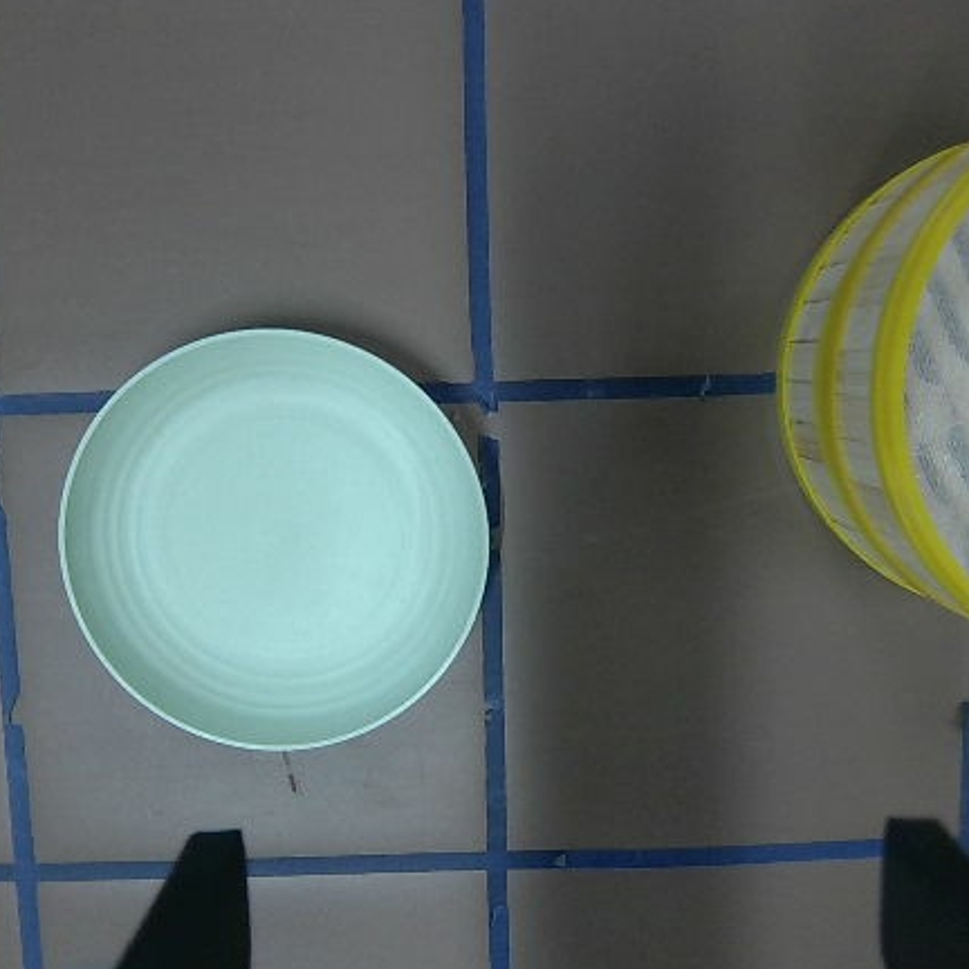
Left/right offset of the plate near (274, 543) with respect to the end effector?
Left 11.3 cm.

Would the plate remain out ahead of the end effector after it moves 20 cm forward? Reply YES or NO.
YES.

